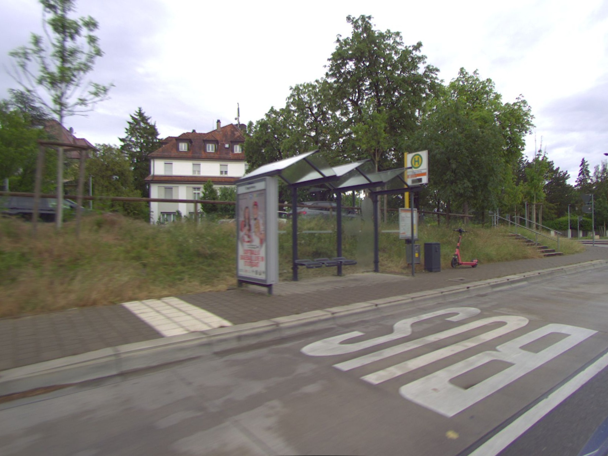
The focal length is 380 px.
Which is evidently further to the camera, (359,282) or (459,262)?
(459,262)

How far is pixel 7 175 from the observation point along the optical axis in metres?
26.8

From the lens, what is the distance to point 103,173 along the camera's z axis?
39.6 meters

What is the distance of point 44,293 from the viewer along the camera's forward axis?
6.49 metres

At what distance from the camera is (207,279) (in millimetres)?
8496

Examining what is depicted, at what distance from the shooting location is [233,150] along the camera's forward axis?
2072 inches

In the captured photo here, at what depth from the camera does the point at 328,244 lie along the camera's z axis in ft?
37.7

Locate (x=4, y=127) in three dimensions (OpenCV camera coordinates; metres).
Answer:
(-19.90, -6.49, 26.05)

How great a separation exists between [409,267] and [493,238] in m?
7.77

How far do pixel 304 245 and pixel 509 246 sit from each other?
32.9ft

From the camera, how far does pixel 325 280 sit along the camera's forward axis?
9.09 meters

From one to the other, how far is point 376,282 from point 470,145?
11385 mm

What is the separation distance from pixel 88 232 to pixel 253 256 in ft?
14.0

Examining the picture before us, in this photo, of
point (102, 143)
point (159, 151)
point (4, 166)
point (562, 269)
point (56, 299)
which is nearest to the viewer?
point (56, 299)

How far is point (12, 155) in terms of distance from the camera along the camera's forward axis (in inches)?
1012

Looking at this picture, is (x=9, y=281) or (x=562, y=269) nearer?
(x=9, y=281)

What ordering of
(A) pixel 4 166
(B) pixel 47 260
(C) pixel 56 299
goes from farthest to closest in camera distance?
(A) pixel 4 166 → (B) pixel 47 260 → (C) pixel 56 299

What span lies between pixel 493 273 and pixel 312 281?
5075mm

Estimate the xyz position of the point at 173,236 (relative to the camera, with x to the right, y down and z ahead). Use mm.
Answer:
(-3286, 213, 9669)

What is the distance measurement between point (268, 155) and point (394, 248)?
18.7m

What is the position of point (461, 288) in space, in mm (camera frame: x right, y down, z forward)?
(3425, 1262, 8064)

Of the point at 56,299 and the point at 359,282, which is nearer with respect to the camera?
the point at 56,299

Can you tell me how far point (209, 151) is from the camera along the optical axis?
51846 mm
